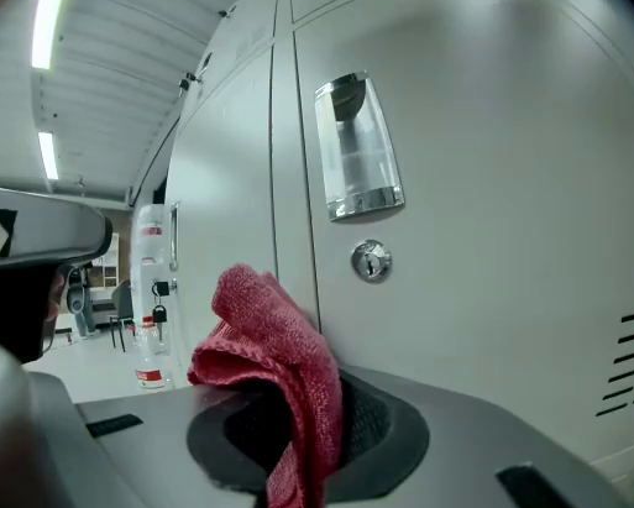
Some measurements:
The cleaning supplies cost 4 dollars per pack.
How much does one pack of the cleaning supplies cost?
One pack costs 4 dollars.

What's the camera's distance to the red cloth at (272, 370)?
around 5.8cm

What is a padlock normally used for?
A padlock is used to fasten something shut so that it can't be opened without a key or code.

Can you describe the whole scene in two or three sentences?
A reddish-pink cloth is held in a dark gripper in front of a large pale cabinet with a shiny recessed handle and a round keyed lock. To the left, the room opens up to show clear plastic bottles, a padlock and a dark chair. Bright strip lights hang from the pale ceiling above.

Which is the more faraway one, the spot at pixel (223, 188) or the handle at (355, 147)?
the spot at pixel (223, 188)

